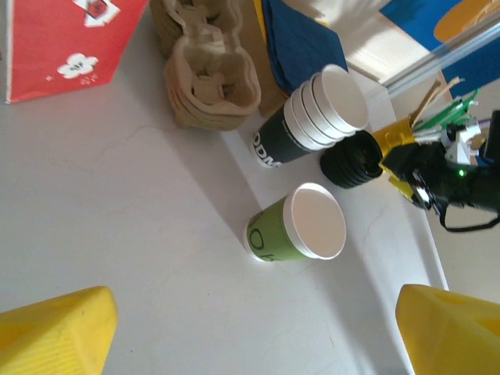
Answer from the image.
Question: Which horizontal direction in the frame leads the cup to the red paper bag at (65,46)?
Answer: Left

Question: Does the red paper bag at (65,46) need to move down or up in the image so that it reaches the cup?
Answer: Down

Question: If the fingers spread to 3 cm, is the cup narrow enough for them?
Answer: No

